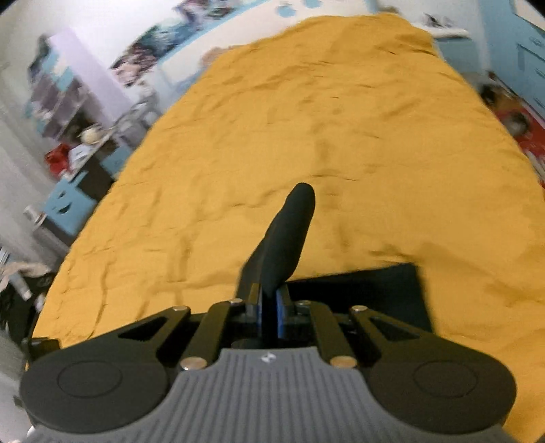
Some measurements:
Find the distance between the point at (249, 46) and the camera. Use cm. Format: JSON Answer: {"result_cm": 112.9}
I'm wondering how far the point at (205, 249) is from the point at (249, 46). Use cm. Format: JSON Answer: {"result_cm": 121.3}
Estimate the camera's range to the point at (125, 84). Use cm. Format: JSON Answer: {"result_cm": 176.3}
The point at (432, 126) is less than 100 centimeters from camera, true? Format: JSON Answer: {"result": true}
